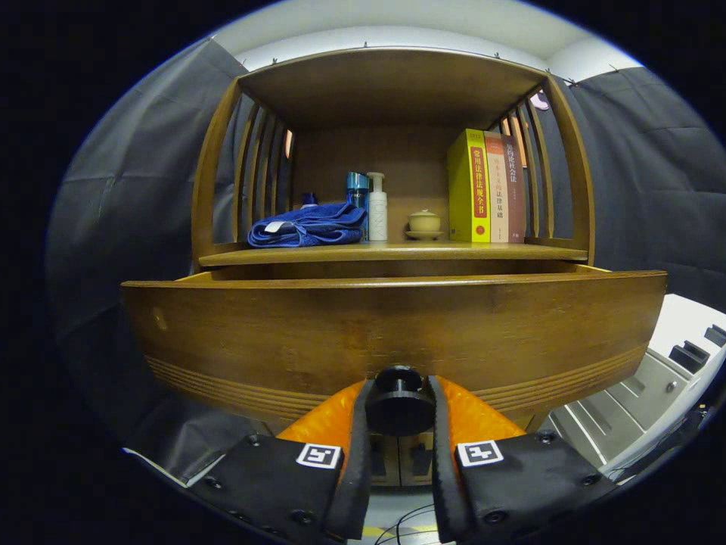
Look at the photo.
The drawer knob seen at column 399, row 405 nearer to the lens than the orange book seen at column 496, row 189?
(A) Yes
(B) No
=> (A)
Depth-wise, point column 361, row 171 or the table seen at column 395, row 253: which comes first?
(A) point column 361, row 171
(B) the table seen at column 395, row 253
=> (B)
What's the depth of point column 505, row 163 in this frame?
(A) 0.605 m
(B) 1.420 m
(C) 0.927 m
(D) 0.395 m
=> (D)
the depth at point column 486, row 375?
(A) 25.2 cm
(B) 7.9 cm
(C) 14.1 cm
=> (C)
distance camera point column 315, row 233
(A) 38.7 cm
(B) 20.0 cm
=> (A)
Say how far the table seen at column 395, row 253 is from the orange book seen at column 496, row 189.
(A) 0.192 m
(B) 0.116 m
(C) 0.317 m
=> (C)
